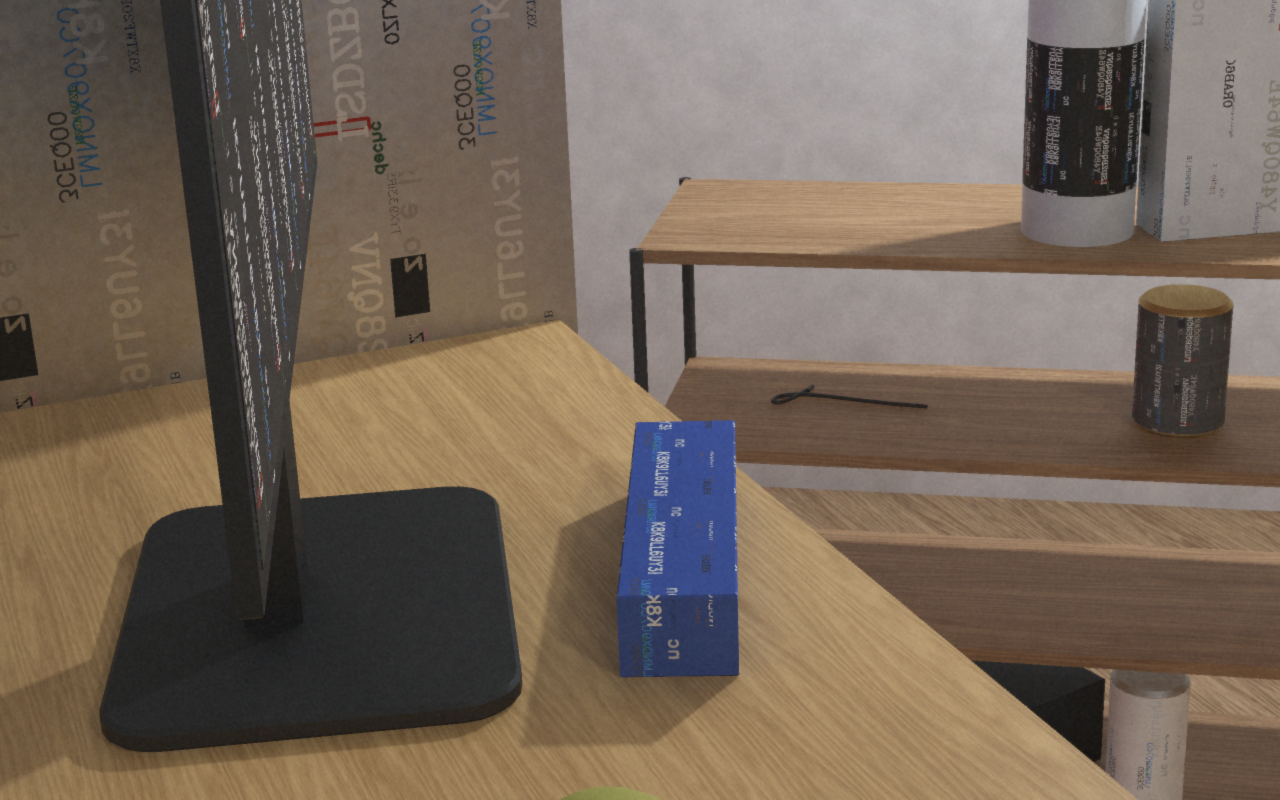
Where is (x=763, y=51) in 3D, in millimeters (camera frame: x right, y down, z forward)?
(186, -525, 2990)

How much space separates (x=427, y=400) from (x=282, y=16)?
304mm

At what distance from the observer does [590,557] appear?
931 millimetres

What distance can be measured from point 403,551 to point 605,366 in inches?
11.05

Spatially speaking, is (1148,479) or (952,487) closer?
(1148,479)

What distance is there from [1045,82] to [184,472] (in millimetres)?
773

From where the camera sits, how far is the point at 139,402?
1.144 m

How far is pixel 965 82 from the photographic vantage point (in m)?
2.946

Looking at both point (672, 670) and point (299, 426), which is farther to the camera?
point (299, 426)

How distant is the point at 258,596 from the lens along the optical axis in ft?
1.911

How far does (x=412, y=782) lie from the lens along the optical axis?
0.753 meters

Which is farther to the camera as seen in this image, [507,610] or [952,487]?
[952,487]

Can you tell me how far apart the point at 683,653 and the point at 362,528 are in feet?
0.666

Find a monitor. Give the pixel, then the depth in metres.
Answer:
[364,565], 0.909 metres

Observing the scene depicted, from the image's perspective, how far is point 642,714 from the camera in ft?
2.606

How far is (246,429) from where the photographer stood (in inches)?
22.56

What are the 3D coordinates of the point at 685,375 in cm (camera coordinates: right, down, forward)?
(4.1, -2.2, 179.1)

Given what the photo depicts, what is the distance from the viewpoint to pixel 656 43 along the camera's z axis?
3.019 m
